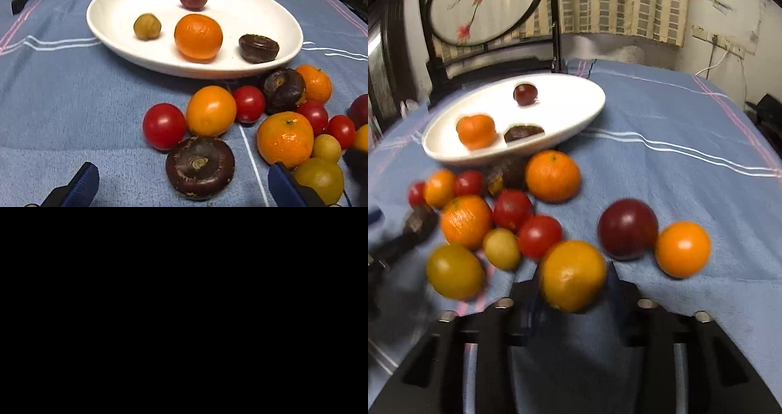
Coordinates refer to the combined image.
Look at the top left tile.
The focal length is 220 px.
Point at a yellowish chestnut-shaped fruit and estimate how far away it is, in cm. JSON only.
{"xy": [147, 26], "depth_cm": 21.7}
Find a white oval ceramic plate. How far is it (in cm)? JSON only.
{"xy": [288, 27], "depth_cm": 24.3}
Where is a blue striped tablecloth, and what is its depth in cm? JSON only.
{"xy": [43, 120], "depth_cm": 15.3}
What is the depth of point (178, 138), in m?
0.14
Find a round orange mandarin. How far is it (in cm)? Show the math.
Pixel: (198, 36)
Endpoints: (174, 32), (222, 44)
Apparent size = √((222 - 174)² + (44 - 32)²) = 49 px
Actual size ≈ 4.4 cm
Distance from the camera = focal length · actual size / apparent size = 220 · 4.4 / 49 = 19.8 cm
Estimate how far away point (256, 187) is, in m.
0.14
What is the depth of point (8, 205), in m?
0.10
